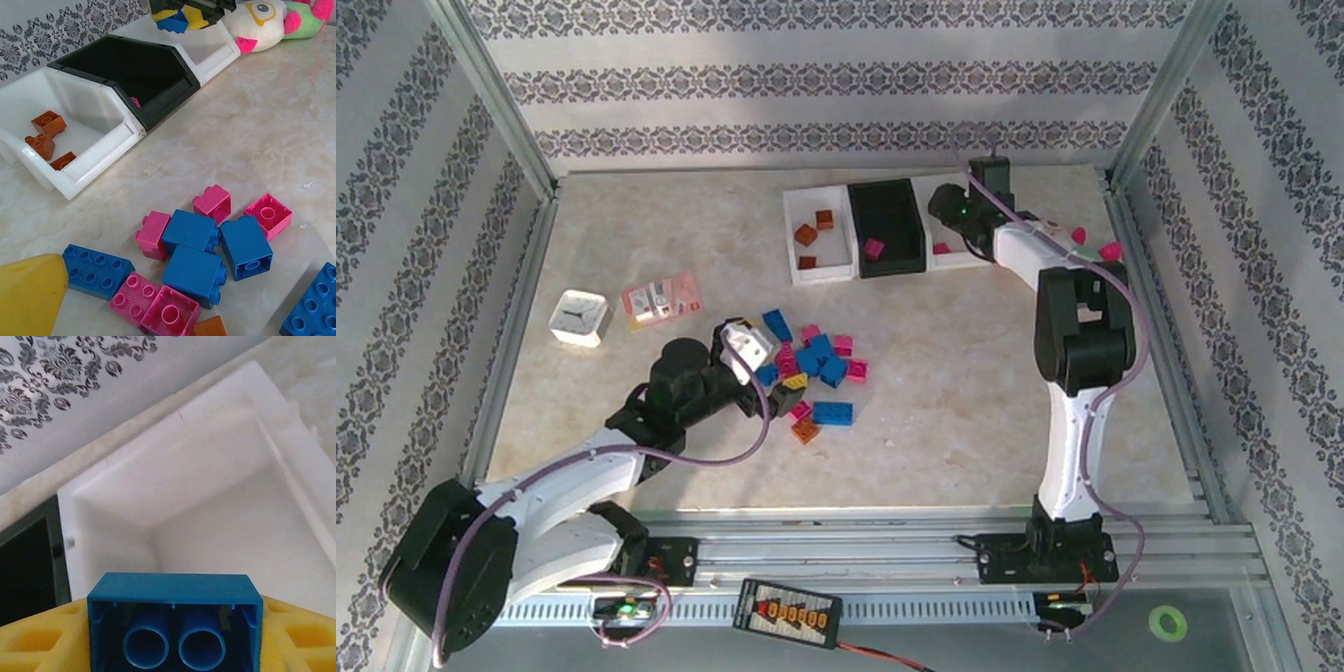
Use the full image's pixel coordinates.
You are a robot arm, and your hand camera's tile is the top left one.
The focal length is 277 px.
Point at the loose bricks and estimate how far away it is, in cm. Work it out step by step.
Pixel: (197, 259)
Edges: (169, 260), (220, 286)
Span in pixels = √((220 - 169)² + (286 - 260)²) = 57 px
Real span ≈ 4.4 cm
Distance from the camera = focal length · real span / span in pixels = 277 · 4.4 / 57 = 21.4 cm
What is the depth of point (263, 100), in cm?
41.3
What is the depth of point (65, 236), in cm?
28.0
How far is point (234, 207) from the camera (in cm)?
28.5
